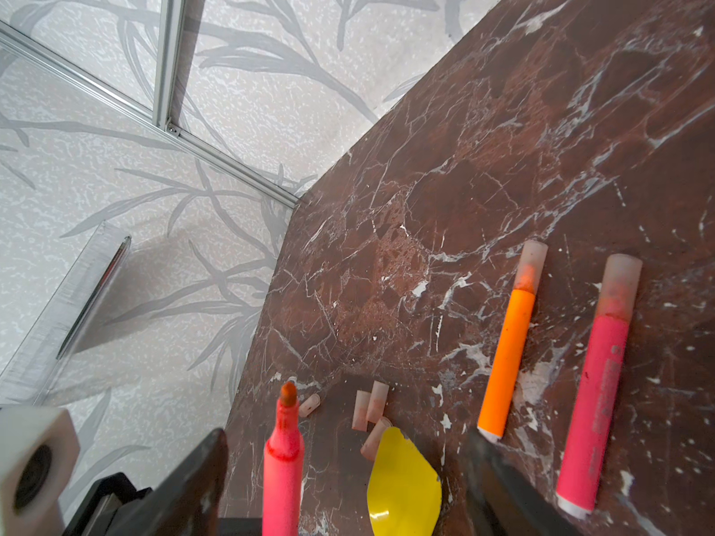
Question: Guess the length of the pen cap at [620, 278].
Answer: approximately 3.5 cm

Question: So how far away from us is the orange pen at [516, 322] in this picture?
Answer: approximately 21.0 cm

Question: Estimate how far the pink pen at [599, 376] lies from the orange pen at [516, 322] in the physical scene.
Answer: approximately 5.5 cm

